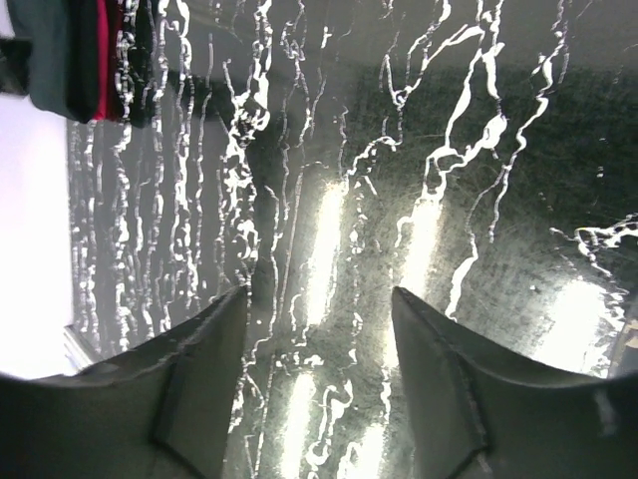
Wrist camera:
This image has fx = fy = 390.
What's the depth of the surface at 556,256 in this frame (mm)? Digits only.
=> 231
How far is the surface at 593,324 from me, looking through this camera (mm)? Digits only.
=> 224
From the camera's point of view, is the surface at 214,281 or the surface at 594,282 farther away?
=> surface at 214,281
